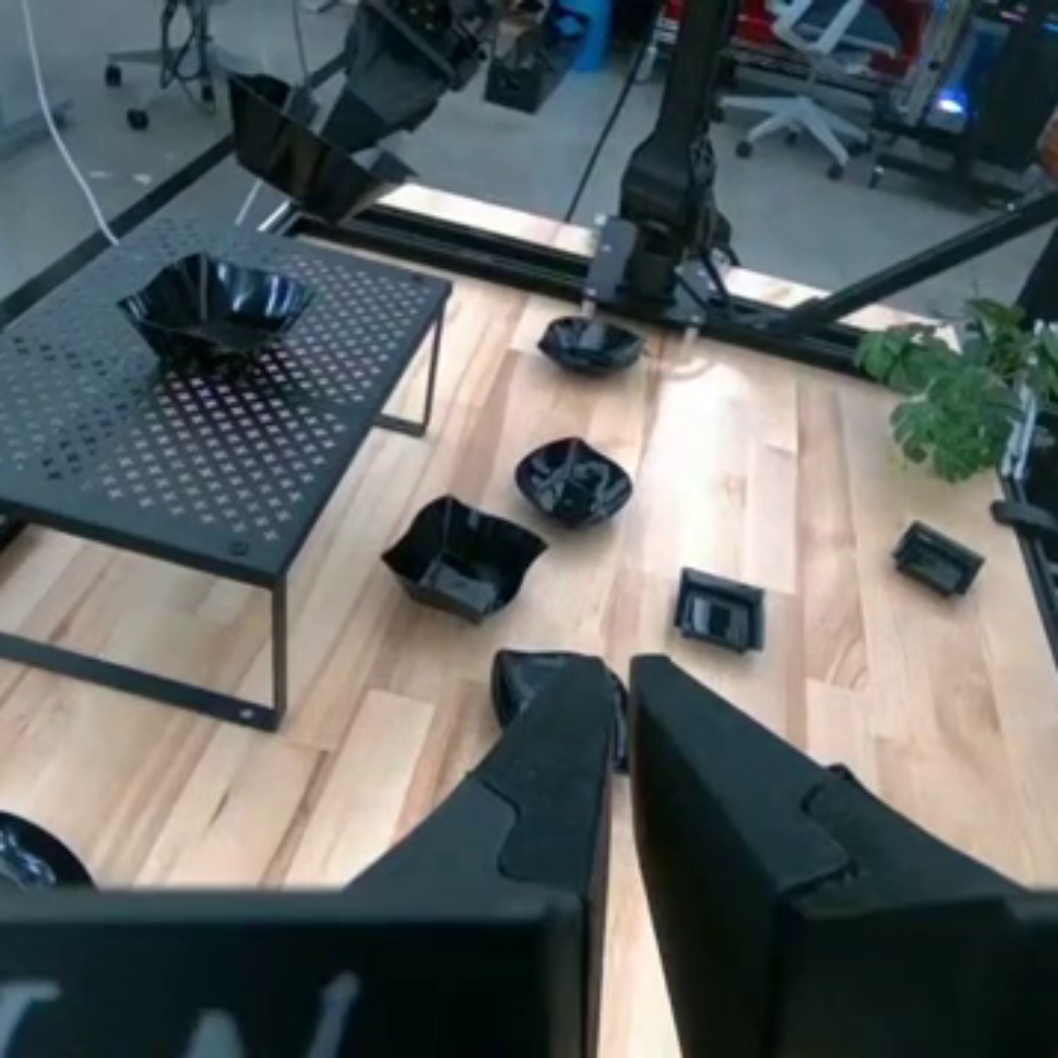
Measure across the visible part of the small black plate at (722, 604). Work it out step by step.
Actual size ≈ 6.1 cm
Edges: (678, 600), (763, 623)
Apparent size = √((763 − 678)² + (623 − 600)²) = 88 px
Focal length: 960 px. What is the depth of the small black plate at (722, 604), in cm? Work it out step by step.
Distance = focal length × actual size / apparent size = 960 × 6.1 / 88 = 66.5 cm
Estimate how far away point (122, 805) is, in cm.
48.8
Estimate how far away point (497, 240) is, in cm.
100.9
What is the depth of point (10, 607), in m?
0.56
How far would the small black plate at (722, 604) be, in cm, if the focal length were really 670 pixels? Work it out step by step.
Distance = focal length × actual size / apparent size = 670 × 6.1 / 88 = 46.4 cm
